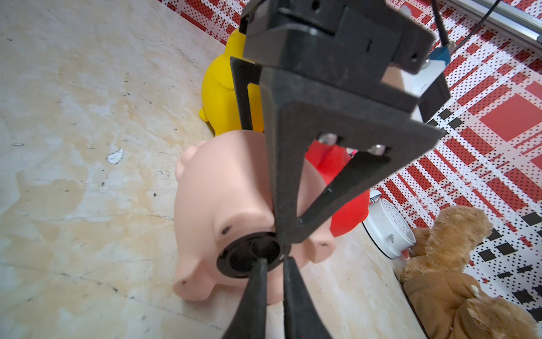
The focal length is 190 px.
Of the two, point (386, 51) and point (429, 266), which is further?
point (429, 266)

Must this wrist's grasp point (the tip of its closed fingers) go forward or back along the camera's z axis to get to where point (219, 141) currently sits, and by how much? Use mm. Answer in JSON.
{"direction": "forward", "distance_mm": 23}

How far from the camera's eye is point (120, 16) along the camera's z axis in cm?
27.4

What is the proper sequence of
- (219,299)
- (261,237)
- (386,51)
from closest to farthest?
(386,51) → (261,237) → (219,299)

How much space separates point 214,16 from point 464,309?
748 mm

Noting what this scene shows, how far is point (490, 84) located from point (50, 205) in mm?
734

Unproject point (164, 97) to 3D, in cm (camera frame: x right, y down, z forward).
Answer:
(-13.2, -7.9, 23.3)

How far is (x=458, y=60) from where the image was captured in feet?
1.55

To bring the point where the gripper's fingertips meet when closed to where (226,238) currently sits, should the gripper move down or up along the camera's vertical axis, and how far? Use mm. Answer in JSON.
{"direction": "up", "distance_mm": 18}

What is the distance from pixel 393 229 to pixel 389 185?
8.75 inches

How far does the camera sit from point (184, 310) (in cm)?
12.1

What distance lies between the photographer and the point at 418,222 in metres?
0.51

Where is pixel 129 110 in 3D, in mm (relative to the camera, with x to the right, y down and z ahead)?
(-141, -52, 187)

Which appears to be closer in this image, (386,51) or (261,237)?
(386,51)

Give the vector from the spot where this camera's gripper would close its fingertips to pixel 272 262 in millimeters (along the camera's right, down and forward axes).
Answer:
(-1, 0, 13)

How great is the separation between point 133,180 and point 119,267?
0.06 meters

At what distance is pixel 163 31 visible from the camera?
33.5cm

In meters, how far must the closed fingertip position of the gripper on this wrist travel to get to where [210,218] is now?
0.04

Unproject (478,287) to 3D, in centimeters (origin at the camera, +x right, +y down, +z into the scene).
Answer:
(31.7, 17.4, 29.1)

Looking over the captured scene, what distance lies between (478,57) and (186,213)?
2.265ft

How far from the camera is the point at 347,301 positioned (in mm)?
232

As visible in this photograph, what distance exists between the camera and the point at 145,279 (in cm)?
11.7

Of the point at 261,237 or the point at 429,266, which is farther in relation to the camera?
the point at 429,266

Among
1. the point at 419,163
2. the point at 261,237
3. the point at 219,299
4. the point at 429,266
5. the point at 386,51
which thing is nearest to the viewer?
the point at 386,51

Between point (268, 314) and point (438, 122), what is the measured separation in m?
0.59

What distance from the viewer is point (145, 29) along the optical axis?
30.1cm

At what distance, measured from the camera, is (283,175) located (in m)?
0.07
